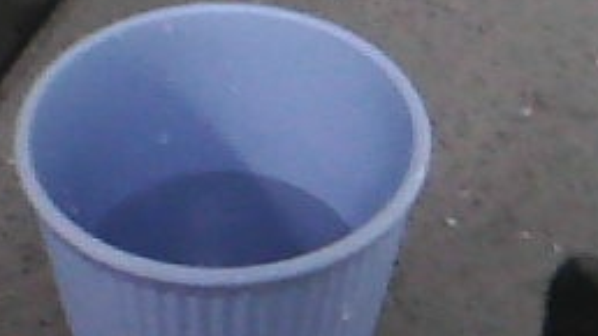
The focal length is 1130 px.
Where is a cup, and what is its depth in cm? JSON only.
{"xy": [223, 158], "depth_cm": 27.6}
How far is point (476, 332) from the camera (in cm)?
31.5
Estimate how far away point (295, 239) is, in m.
0.27
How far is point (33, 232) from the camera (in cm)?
35.0
